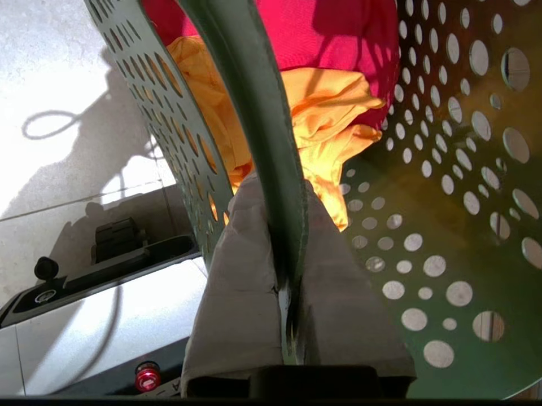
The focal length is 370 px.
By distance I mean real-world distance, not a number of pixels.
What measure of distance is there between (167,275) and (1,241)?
0.359m

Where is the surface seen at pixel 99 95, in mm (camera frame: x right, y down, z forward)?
(-272, -171, 556)

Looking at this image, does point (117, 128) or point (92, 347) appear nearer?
point (92, 347)

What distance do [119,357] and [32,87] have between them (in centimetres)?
41.4

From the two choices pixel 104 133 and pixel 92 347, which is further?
pixel 104 133

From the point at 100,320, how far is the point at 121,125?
0.330 meters

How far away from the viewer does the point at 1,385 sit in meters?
0.357

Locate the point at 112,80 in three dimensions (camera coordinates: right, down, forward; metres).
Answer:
(-0.251, -0.194, 0.559)

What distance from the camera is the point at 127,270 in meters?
0.394

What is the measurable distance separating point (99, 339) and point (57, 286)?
0.086 m

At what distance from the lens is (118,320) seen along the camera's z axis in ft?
1.240

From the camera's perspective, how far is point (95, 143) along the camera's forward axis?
56.8 cm

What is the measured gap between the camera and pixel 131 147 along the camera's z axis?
0.590 metres

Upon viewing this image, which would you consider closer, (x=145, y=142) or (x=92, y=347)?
(x=92, y=347)

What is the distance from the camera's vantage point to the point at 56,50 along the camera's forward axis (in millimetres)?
522

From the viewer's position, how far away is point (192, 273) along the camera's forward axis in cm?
39.9

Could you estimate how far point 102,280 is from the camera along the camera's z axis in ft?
1.260

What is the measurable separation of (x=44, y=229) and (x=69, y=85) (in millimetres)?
233

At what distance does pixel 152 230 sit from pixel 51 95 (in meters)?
0.267

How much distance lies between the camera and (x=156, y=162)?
612 millimetres

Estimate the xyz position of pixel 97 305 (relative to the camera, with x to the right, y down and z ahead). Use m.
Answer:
(-0.181, 0.107, 0.366)
